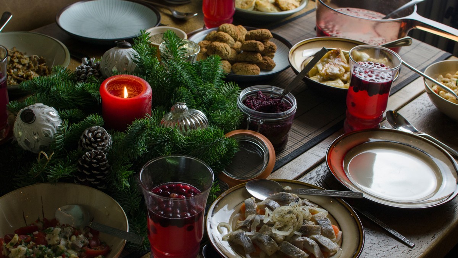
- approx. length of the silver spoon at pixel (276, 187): 19 cm
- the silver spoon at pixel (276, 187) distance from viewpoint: 101 cm
